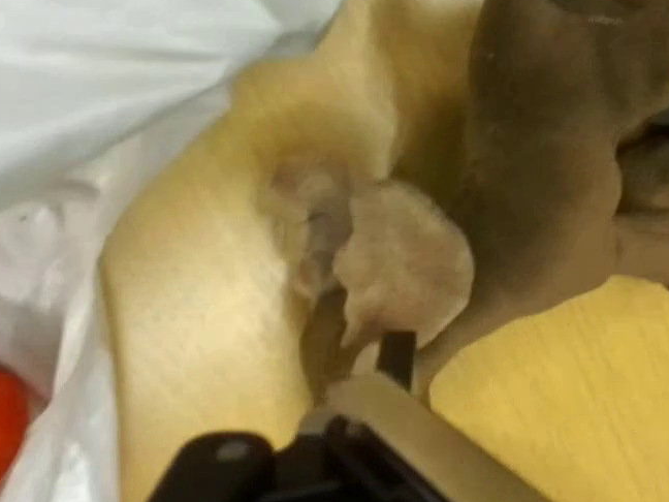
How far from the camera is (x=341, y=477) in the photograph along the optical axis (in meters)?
0.111

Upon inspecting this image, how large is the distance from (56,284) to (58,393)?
0.032 m

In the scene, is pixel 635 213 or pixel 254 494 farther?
pixel 635 213

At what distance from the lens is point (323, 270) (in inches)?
9.62

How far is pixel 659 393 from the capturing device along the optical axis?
32.0 centimetres

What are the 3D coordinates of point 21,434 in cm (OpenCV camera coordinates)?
(-9.0, 5.3, 23.6)

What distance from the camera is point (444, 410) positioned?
304 millimetres

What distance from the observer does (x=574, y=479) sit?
0.325 m

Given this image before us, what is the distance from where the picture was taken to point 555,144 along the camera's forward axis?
20.8 cm

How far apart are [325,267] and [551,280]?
71 mm

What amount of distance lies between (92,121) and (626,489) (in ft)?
0.943

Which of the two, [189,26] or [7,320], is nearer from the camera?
[189,26]

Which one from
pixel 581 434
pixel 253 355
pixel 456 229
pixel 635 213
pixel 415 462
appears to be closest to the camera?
pixel 415 462

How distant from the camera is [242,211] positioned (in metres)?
0.267

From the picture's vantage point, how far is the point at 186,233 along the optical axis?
0.874 ft

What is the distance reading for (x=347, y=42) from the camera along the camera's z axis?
257 millimetres

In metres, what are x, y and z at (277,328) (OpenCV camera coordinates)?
(-0.020, 0.028, 0.281)

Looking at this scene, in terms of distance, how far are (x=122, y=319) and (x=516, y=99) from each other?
5.97 inches

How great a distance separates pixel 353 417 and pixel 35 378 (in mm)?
157

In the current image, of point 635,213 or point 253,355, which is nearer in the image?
point 635,213

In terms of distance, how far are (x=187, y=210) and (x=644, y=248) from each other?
0.152m

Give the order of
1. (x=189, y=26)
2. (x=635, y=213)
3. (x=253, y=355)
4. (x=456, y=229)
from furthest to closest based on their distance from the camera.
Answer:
(x=253, y=355)
(x=635, y=213)
(x=456, y=229)
(x=189, y=26)

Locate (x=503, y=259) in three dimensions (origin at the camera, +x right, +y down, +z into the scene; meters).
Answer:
(0.049, 0.003, 0.215)
